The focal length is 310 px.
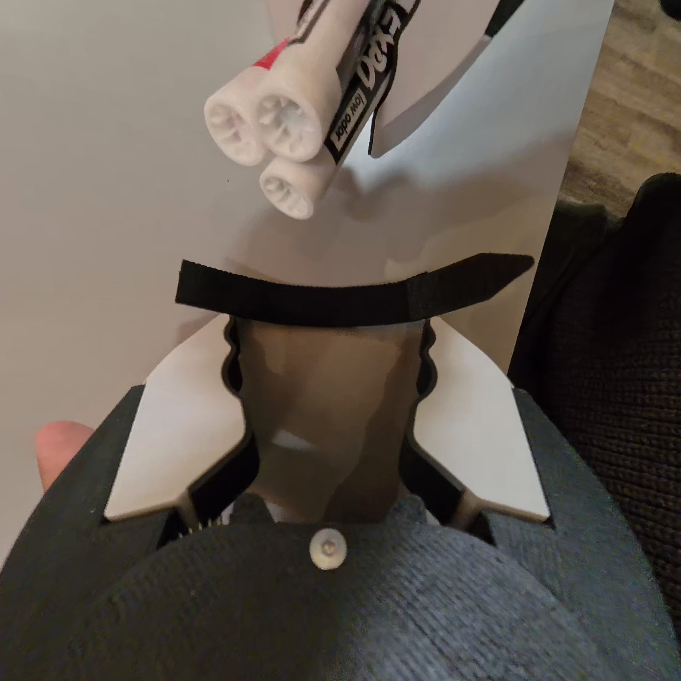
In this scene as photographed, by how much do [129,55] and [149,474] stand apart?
219 mm

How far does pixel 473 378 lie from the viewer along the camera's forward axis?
0.302ft

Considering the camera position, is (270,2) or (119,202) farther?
(119,202)

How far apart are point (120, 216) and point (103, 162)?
3.1 centimetres

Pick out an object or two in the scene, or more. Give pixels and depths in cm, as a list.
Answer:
- black hook-and-loop strap (324, 296): 15.0 cm
- white table (85, 169): 14.8 cm

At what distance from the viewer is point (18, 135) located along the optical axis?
146 mm

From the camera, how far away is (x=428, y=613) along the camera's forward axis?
1.73 inches

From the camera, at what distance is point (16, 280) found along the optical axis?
134mm

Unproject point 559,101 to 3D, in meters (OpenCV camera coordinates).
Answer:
(0.138, -0.151, 0.197)

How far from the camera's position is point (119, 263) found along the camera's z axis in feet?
0.466

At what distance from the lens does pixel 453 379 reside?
9.2 cm

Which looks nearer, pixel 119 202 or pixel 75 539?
pixel 75 539

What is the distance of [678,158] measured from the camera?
1.193m

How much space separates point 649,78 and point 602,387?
1.881 m

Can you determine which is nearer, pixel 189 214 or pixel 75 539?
pixel 75 539

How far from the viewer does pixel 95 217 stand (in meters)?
0.144

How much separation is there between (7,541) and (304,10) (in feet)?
0.723

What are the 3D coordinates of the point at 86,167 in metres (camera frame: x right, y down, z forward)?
(-0.125, -0.084, 0.148)
